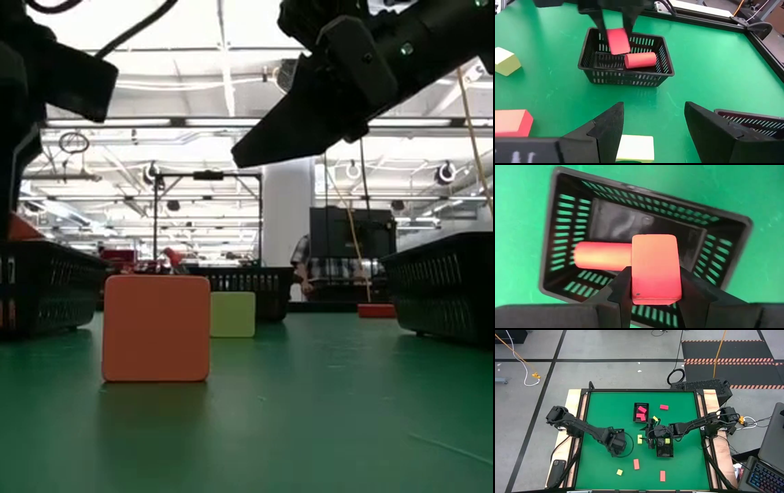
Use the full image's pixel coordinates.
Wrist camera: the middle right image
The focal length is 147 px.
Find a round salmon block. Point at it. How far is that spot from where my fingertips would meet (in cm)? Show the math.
Where the fingertips would meet: at (654, 273), depth ≈ 11.0 cm
Round salmon block: at (601, 255), depth ≈ 17.6 cm
Forward = object depth - fingertip depth = 17.6 - 11.0 = 6.6 cm
Right of the fingertips ≈ -5.7 cm
Down from the fingertips ≈ -1.0 cm
Straight-line distance = √(forward² + right² + down²) = √(6.6² + (-5.7)² + (-1.0)²) = 8.8 cm
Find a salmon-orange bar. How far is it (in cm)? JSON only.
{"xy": [655, 268], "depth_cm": 8.8}
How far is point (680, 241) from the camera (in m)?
0.19
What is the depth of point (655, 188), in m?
0.18
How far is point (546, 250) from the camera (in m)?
0.15
